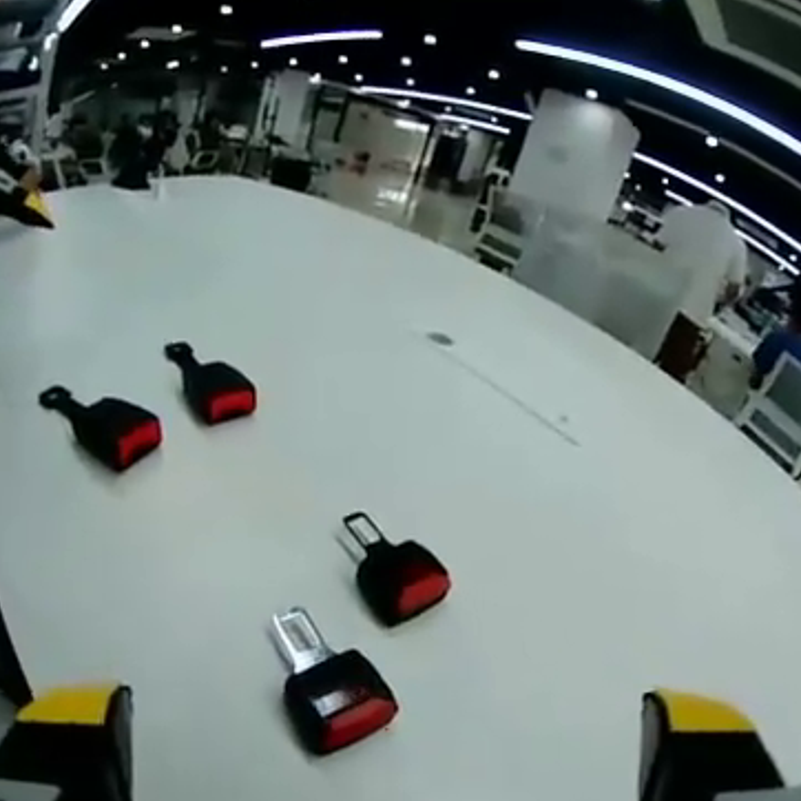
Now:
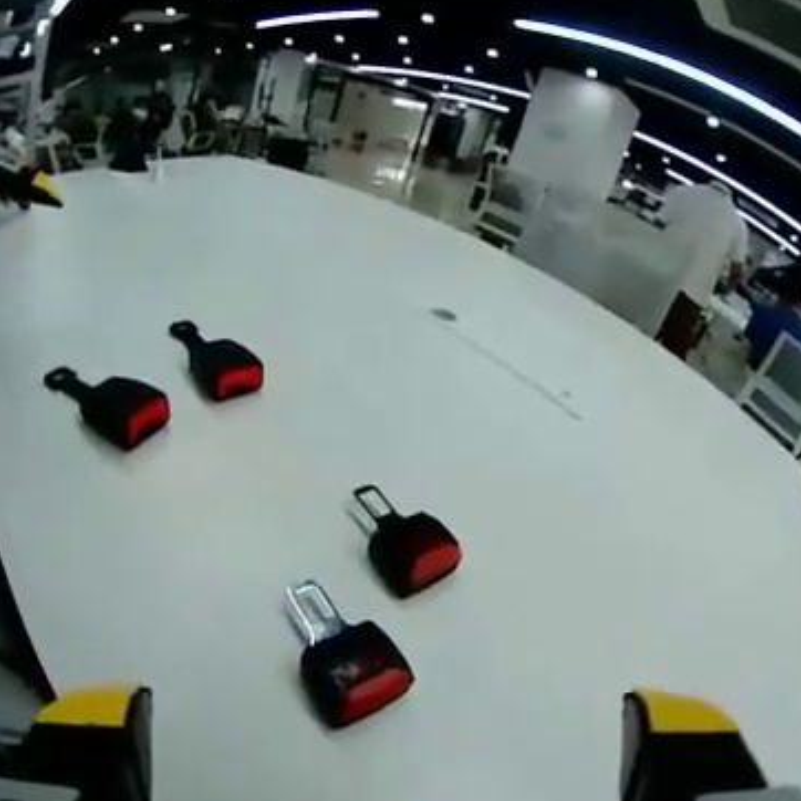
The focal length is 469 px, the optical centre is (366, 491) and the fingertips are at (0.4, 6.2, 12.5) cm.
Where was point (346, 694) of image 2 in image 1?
[329, 722]
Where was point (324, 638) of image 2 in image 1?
[308, 666]
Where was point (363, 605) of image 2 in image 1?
[350, 632]
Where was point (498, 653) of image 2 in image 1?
[488, 681]
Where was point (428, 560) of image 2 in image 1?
[416, 590]
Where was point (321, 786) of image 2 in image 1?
out of view
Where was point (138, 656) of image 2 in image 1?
[128, 671]
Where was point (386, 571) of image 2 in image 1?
[373, 600]
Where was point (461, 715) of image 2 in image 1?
[448, 743]
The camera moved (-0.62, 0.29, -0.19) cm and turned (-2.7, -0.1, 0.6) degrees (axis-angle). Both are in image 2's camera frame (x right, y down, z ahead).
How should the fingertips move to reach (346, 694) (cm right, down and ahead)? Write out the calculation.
Same point in image 1: (329, 722)
Lens distortion: too large to triangulate
Depth: about 22.5 cm
Right of the camera: about -1.0 cm
Down from the camera: about 10.5 cm
From the fingertips = (right, down, depth) - fingertips = (-1.0, 10.5, 22.5) - (0.4, 6.2, 12.5) = (-1.4, 4.3, 10.0) cm
Between the fingers? no
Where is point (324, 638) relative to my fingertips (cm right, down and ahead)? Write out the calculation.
Same point in image 1: (308, 666)
Lens distortion: too large to triangulate
Depth: about 25.2 cm
Right of the camera: about -2.3 cm
Down from the camera: about 8.2 cm
From the fingertips = (right, down, depth) - fingertips = (-2.3, 8.2, 25.2) - (0.4, 6.2, 12.5) = (-2.7, 2.0, 12.7) cm
Between the fingers? no
